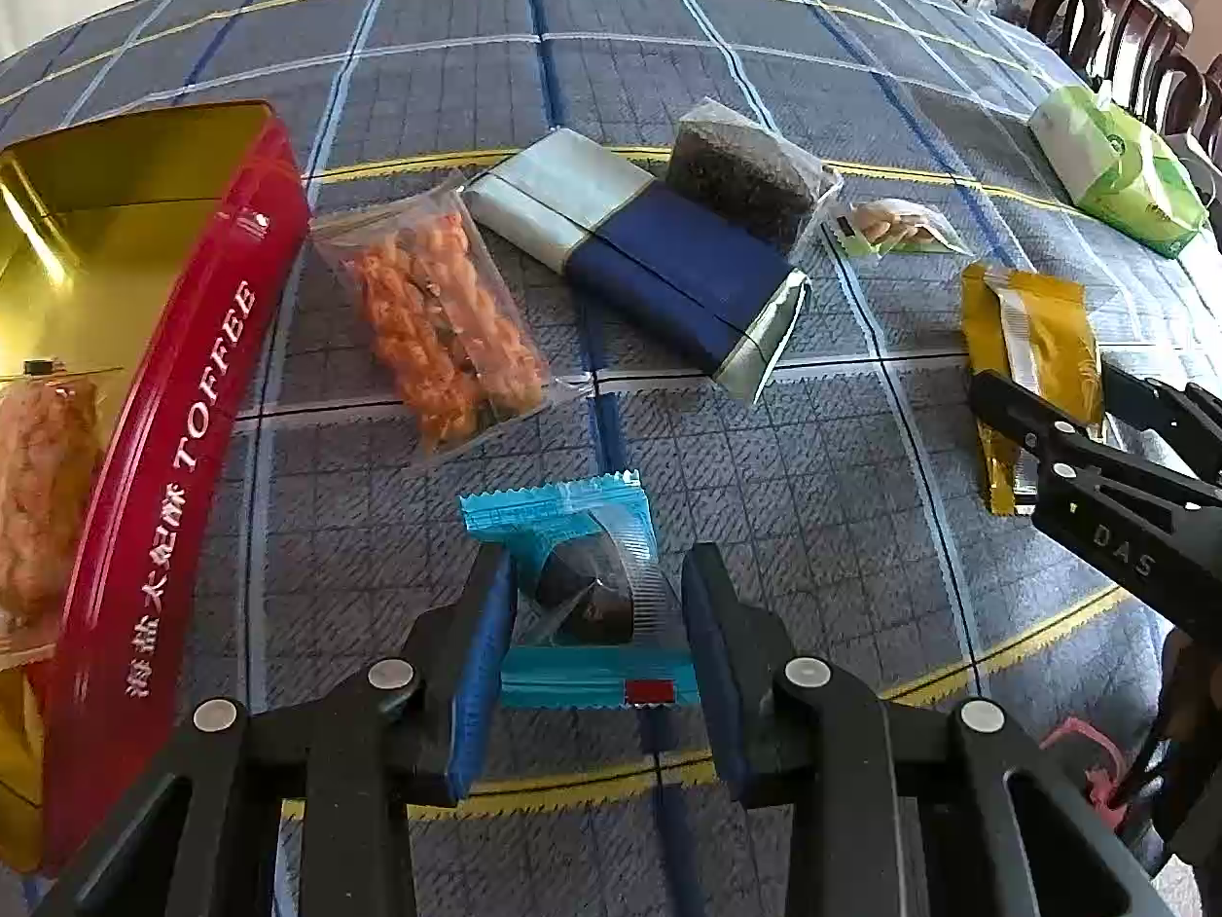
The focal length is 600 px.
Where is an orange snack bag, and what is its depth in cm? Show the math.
Position in the image: (439, 320)
Endpoints: (371, 341), (502, 280)
Apparent size = sqrt((502 - 371)^2 + (341 - 280)^2) = 145 px
Actual size ≈ 4.2 cm
Depth = focal length * actual size / apparent size = 600 * 4.2 / 145 = 17.4 cm
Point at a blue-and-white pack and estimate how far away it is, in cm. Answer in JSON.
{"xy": [663, 262], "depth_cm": 18.4}
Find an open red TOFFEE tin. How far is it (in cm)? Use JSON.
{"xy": [186, 447], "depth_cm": 13.0}
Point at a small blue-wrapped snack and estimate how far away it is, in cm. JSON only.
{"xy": [580, 573], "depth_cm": 11.2}
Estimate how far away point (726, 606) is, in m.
0.09
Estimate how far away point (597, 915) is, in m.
0.10
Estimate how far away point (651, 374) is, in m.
0.18
